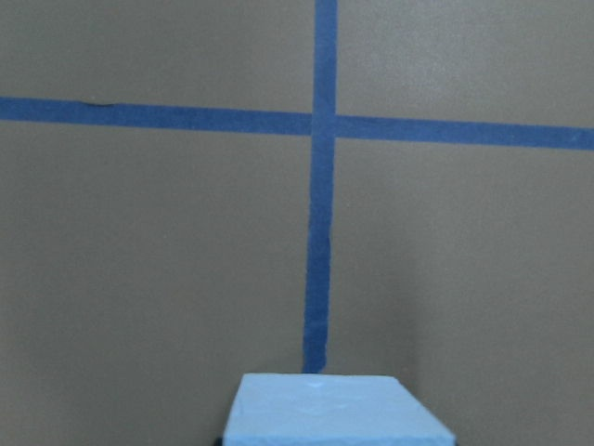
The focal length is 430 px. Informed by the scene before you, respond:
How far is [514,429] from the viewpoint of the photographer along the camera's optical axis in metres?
0.17

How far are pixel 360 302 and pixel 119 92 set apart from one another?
13.5 cm

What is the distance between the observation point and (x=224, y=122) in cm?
18.3

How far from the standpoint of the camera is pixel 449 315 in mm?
176

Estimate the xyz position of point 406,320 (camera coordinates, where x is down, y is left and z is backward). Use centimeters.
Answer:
(4.0, -4.5, -17.6)

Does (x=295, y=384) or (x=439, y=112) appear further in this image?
(x=439, y=112)

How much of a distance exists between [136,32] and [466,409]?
0.688ft

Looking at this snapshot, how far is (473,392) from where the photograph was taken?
0.568ft

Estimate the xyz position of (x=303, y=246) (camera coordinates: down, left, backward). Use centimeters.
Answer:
(1.0, -0.3, -17.8)

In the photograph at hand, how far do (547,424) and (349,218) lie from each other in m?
0.12

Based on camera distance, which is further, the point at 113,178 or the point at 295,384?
the point at 113,178

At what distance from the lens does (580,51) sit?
0.19 m

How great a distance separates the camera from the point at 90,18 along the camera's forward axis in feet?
0.61

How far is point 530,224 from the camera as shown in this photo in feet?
0.60

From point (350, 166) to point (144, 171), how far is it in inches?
3.41

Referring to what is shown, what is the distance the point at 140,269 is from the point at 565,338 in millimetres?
177

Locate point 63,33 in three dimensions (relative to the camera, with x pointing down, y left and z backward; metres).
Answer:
(-0.081, 0.101, -0.185)

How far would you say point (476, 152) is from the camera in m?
0.18

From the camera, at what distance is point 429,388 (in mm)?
173

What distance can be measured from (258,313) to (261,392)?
40 millimetres
